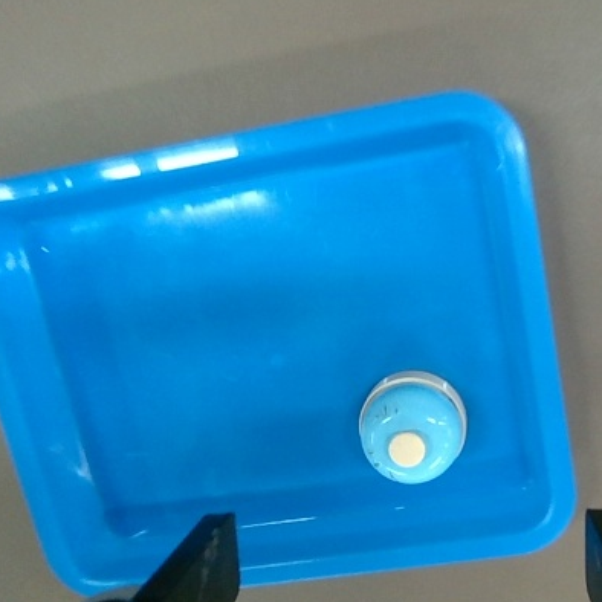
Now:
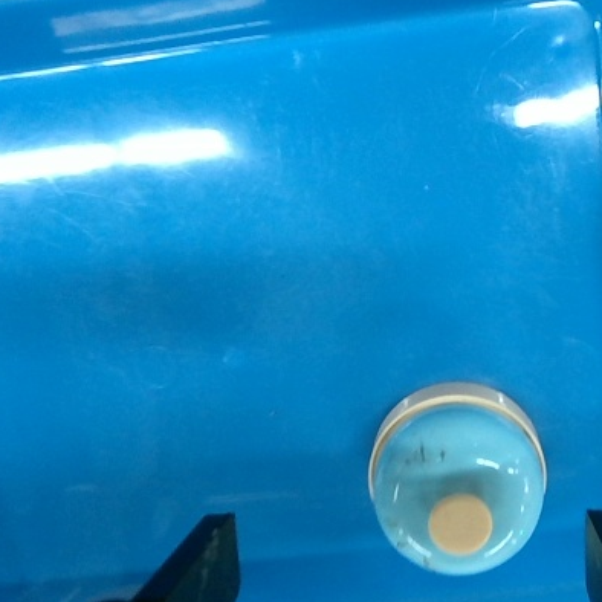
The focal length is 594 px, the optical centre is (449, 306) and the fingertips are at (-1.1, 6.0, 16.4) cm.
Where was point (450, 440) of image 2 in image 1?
[401, 403]
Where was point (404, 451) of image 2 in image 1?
[375, 410]
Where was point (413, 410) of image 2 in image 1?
[384, 387]
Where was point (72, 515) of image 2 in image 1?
[185, 458]
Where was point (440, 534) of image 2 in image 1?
[396, 456]
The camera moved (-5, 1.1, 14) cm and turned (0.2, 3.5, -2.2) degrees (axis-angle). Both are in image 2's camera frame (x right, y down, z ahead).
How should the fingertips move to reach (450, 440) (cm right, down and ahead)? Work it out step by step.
Same point in image 1: (401, 403)
Lens distortion: small
Corrected for the turn = (401, 403) rotated by (-0.2, -3.5, 2.2) degrees = (360, 403)
Disparity in x = 360 - 450 = -90 px
Pixels from centre = 360 - 449 = -89 px
Depth = (focal length * move right - pixels from centre * move ahead) / disparity = (594 * (-5) - (-89) * 14) / (-90) = (-2970 - (-1246)) / (-90) = -1724 / (-90) = 19.2 cm
Right of the camera = (x - centre x) * depth / focal length = (450 - 449) * 19.2 / 594 = 0.0 cm
Down from the camera = (y - centre y) * depth / focal length = (440 - 306) * 19.2 / 594 = 4.3 cm
Offset = (right, down, depth) - fingertips = (0.0, 4.3, 19.2) - (-1.1, 6.0, 16.4) = (1.1, -1.7, 2.8) cm
Between the fingers? no
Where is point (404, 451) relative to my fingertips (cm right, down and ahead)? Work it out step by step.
Same point in image 1: (375, 410)
Lens distortion: small
Corrected for the turn = (375, 410) rotated by (-0.2, -3.5, 2.2) degrees = (334, 410)
Disparity in x = 334 - 404 = -70 px
Pixels from centre = 334 - 449 = -115 px
Depth = (focal length * move right - pixels from centre * move ahead) / disparity = (594 * (-5) - (-115) * 14) / (-70) = (-2970 - (-1610)) / (-70) = -1360 / (-70) = 19.4 cm
Right of the camera = (x - centre x) * depth / focal length = (404 - 449) * 19.4 / 594 = -1.5 cm
Down from the camera = (y - centre y) * depth / focal length = (451 - 306) * 19.4 / 594 = 4.7 cm
Offset = (right, down, depth) - fingertips = (-1.5, 4.7, 19.4) - (-1.1, 6.0, 16.4) = (-0.4, -1.3, 3.0) cm
Between the fingers? no
